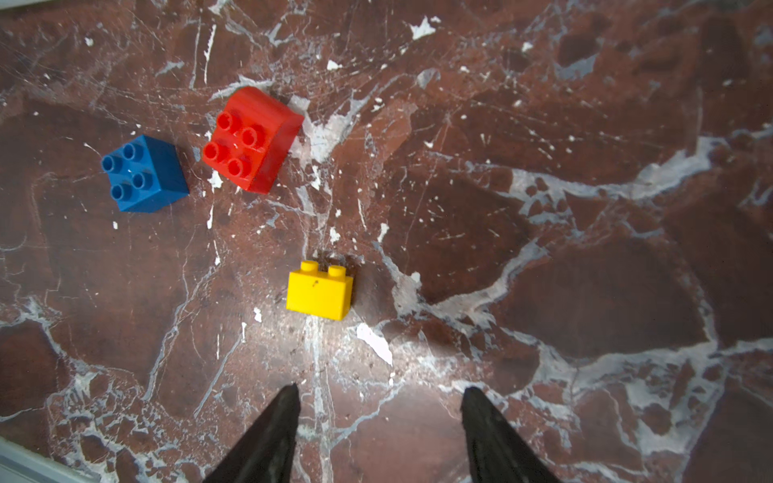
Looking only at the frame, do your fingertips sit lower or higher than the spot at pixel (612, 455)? higher
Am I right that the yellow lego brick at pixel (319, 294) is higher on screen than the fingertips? yes
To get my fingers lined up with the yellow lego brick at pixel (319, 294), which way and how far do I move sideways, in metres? 0.029 m left
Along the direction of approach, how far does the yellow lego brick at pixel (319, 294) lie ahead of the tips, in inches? ~2.1 in
